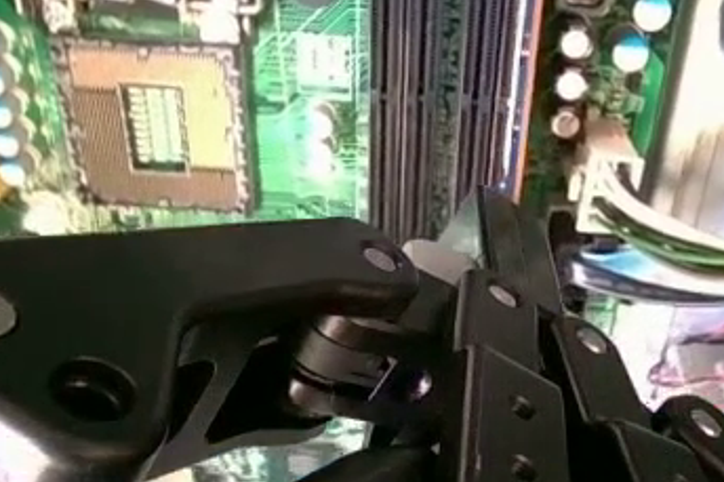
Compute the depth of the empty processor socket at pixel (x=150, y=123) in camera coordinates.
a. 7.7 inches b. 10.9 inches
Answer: a.
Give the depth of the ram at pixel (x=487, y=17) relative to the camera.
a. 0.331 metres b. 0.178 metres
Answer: b.
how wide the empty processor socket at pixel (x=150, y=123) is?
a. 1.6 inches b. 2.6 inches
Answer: a.
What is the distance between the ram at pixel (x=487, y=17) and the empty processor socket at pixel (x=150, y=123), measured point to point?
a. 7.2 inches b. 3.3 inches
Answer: b.
